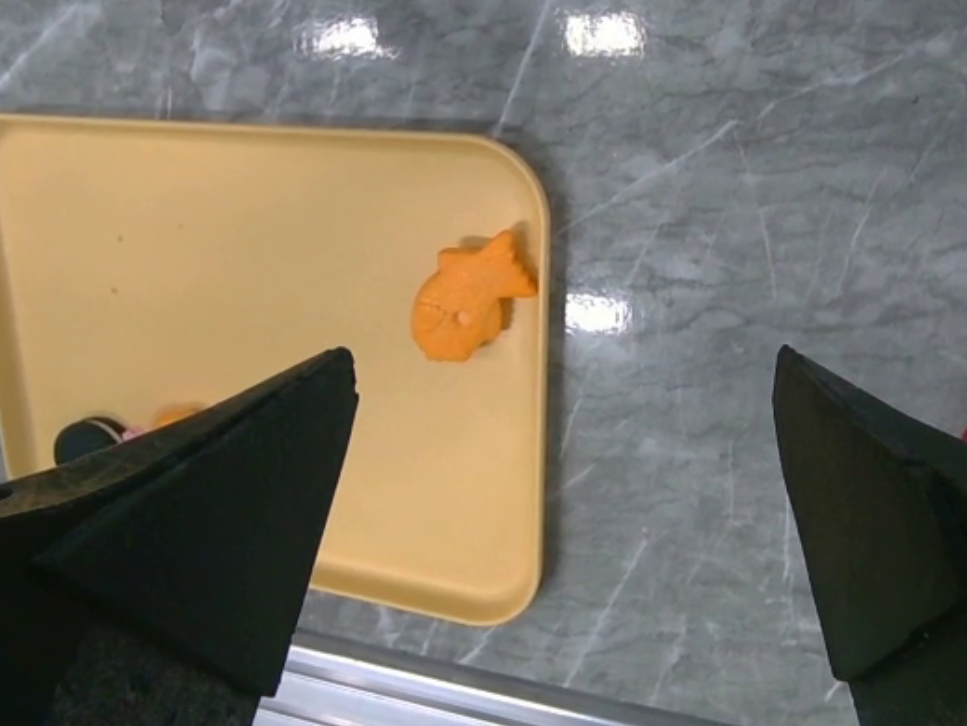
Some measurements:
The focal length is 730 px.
Would packing the orange cookie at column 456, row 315 away shrink the tally of items left of the gripper in the camera's view?
yes

Is the pixel column number of the yellow tray at column 164, row 263 higher than that of the image's centre column?
no

